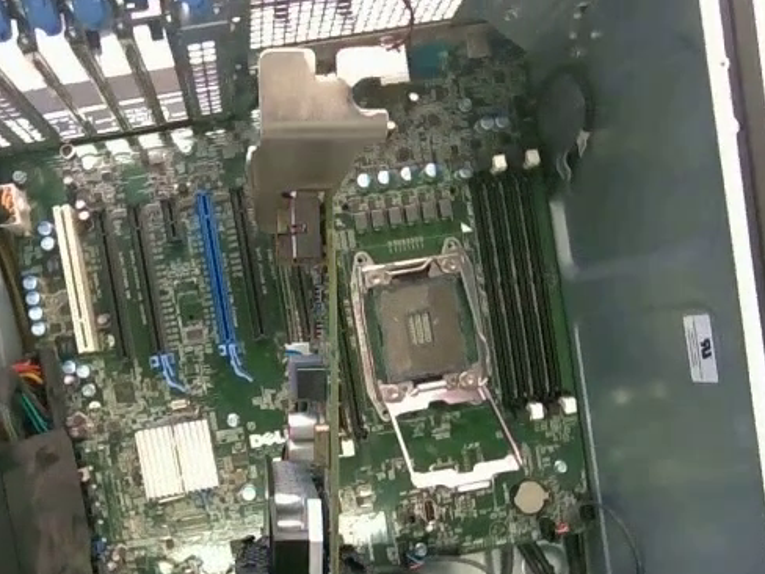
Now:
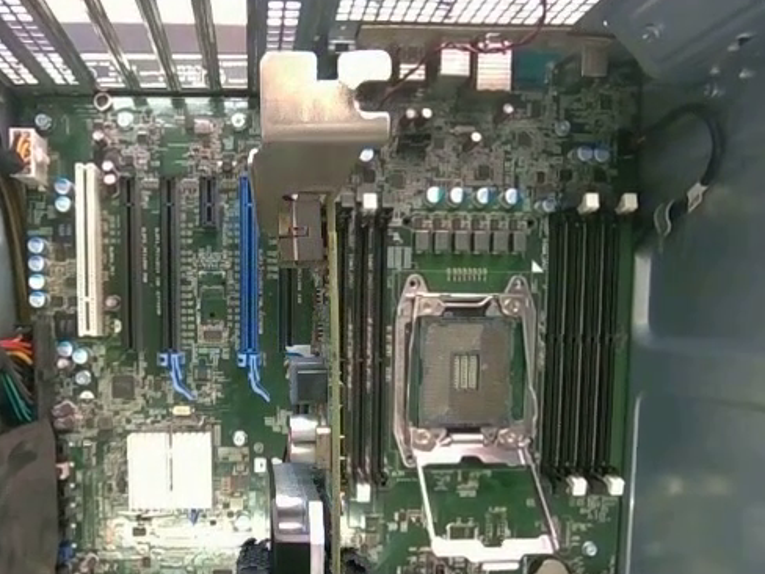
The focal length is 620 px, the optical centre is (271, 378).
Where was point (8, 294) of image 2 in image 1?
[13, 328]
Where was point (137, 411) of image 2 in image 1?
[140, 412]
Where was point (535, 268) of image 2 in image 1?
[464, 229]
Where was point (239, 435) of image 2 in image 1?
[232, 417]
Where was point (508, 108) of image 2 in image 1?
[414, 97]
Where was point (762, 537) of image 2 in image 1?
[683, 415]
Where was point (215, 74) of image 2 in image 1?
[159, 112]
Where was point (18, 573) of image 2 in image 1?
[58, 557]
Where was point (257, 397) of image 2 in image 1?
[242, 380]
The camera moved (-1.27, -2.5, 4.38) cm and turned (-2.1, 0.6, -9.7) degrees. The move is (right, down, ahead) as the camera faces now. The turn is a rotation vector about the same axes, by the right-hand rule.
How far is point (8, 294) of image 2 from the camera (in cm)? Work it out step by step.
Same point in image 1: (13, 328)
Lens distortion: small
With the camera's turn undone = (13, 328) rotated by (2.1, -0.6, 9.7) degrees = (18, 261)
Parallax in y = 261 − 294 = -33 px
Pixels from centre = 261 − 378 = -117 px
Depth = (focal length × move down − pixels from centre × move ahead) ÷ parallax = (620 × (-2.5) − (-117) × 4.38) ÷ (-33) = (-1550 − (-512.46)) ÷ (-33) = -1037.54 ÷ (-33) = 31.4 cm
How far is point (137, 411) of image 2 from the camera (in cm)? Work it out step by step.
Same point in image 1: (140, 412)
Lens distortion: small
With the camera's turn undone = (140, 412) rotated by (2.1, -0.6, 9.7) degrees = (131, 366)
Parallax in y = 366 − 411 = -45 px
Pixels from centre = 366 − 378 = -12 px
Depth = (focal length × move down − pixels from centre × move ahead) ÷ parallax = (620 × (-2.5) − (-12) × 4.38) ÷ (-45) = (-1550 − (-52.56)) ÷ (-45) = -1497.44 ÷ (-45) = 33.3 cm
